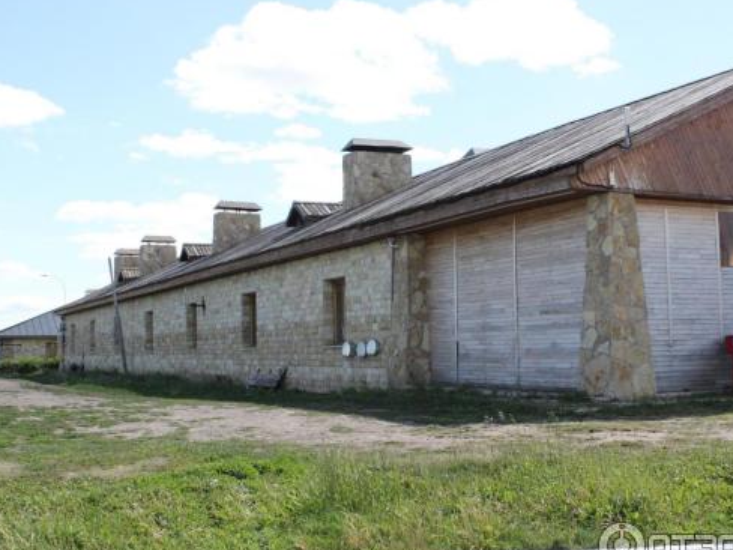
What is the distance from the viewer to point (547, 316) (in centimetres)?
1271

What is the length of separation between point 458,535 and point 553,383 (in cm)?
768

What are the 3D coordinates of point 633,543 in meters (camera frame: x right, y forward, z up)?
(1.52, 5.12, -1.52)

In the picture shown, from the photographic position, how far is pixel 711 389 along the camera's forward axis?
1239cm

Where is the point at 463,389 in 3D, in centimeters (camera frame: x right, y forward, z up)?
(150, 1395, -178)

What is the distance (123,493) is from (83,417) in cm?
739

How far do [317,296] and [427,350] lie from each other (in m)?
4.04

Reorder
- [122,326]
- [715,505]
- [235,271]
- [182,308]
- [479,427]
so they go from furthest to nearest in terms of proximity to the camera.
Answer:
[122,326] → [182,308] → [235,271] → [479,427] → [715,505]

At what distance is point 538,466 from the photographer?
21.0 ft

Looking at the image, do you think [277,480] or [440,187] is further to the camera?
[440,187]

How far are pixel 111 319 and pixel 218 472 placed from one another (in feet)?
106

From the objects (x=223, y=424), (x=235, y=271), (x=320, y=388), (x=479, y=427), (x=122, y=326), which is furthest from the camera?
(x=122, y=326)

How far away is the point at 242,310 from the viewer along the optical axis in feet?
75.7

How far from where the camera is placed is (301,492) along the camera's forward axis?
6.01 metres

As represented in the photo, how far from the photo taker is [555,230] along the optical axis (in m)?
12.6

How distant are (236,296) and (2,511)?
17726mm

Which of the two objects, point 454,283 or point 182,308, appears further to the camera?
point 182,308

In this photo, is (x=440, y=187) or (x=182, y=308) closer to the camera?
(x=440, y=187)

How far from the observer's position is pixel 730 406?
10.9 meters

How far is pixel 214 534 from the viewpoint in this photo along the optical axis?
5.41 metres

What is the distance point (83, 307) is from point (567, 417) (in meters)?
35.1

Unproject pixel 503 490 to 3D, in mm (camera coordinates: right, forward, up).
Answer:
(897, 5887, -1407)

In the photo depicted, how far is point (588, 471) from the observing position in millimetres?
6176
